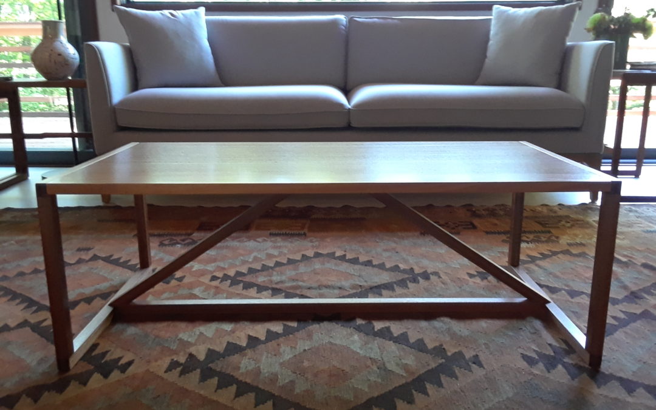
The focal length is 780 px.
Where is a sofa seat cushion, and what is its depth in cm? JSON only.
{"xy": [464, 105], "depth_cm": 263.4}
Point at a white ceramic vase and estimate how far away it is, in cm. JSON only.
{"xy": [54, 52], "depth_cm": 300.0}
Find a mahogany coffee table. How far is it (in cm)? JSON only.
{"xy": [327, 177], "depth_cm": 173.1}
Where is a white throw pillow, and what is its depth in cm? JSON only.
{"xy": [169, 48], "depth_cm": 296.6}
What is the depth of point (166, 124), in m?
2.668
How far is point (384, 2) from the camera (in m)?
3.427
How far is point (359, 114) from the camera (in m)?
2.652
